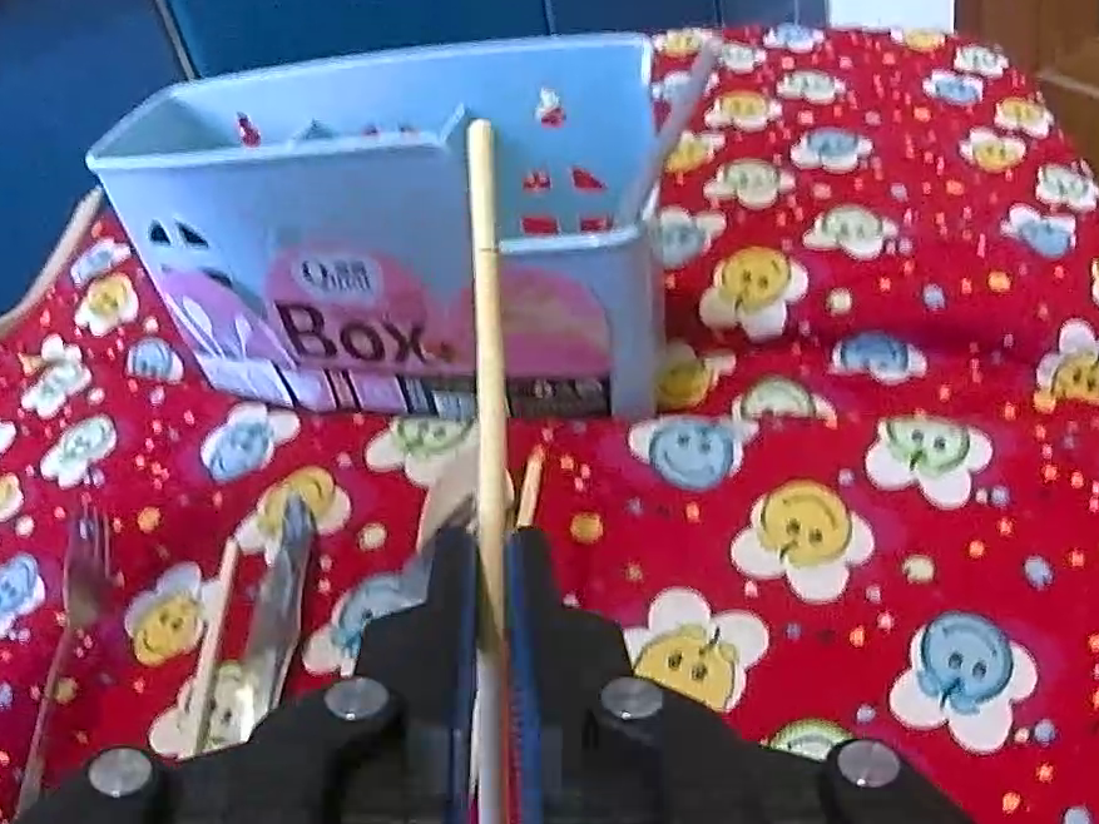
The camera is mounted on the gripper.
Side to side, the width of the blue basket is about 12.5 cm.
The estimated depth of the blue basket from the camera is 22.0 cm.
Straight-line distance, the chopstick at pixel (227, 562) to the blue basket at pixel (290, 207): 11.5 cm.
